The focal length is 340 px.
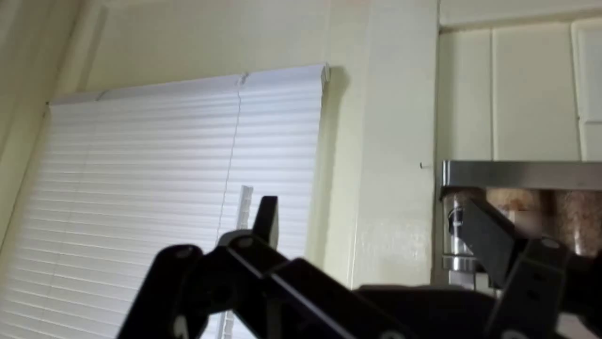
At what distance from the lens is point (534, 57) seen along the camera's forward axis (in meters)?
0.404

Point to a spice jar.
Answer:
(454,235)

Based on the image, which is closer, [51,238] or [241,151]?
[241,151]

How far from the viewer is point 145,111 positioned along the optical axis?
0.771 m

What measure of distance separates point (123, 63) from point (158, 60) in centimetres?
12.7

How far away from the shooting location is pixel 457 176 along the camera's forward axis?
34.4cm

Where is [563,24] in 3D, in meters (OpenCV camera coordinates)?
(0.306, -0.173, 0.407)

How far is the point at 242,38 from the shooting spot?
0.760m

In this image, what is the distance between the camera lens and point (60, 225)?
77.0 cm

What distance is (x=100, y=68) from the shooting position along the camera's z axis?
3.111ft

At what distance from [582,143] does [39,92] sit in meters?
1.188

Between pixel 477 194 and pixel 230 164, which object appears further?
pixel 230 164

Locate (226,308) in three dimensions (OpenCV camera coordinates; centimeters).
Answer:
(-2.6, 4.6, 11.7)

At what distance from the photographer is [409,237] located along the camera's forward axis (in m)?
0.373

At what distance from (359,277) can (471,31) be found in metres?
0.346

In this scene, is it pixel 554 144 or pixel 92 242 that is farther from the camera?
pixel 92 242

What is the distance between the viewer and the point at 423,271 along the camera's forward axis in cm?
35.8

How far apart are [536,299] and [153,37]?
99.8 centimetres
